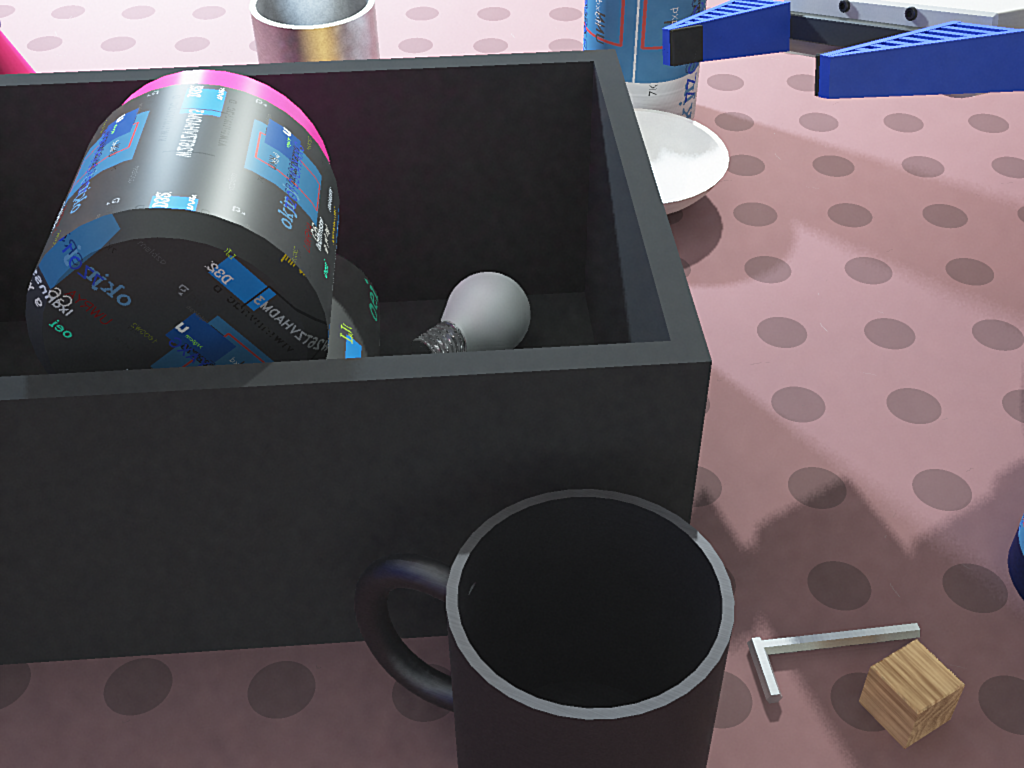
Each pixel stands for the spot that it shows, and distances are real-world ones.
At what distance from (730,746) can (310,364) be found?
181 mm

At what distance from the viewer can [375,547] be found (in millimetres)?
375

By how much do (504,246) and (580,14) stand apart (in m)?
0.32

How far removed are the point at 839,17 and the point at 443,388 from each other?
235 mm

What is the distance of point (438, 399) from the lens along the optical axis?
0.34m

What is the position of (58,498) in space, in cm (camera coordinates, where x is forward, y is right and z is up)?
(35.0, -13.6, -3.4)

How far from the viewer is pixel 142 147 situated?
1.165ft

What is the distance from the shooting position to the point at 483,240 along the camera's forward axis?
0.53m

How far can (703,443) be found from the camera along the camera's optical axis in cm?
47.9

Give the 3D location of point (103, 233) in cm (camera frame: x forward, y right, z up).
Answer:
(32.7, -11.4, 4.2)

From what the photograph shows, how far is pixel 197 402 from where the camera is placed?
329 millimetres

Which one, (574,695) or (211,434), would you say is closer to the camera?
(211,434)

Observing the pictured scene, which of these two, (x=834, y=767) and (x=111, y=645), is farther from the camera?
(x=111, y=645)

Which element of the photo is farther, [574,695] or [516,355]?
[574,695]

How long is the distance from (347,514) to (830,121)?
1.434ft

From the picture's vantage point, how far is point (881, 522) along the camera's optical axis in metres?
0.45

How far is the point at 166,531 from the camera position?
363 millimetres

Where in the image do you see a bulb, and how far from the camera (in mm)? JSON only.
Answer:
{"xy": [479, 317], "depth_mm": 491}

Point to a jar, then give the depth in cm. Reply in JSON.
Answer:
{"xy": [191, 235], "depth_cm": 32.7}
